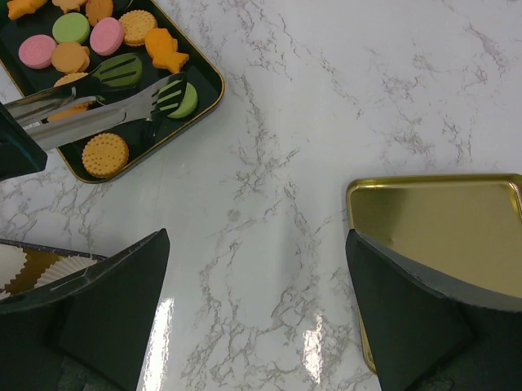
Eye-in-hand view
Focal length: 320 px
Q: Would the hand remain short of the orange fish at (167, 47) following a 20 in forward move along its axis? True or false?
A: False
Q: Camera view: the gold tray at (440, 220) left or right of the gripper?
A: right
Q: What lateral offset separates the orange fish at (167, 47) from the gripper's fingertips? Report lengths in inches. Roughly is fine. Leave out the unit. Count right as positive.
A: -4
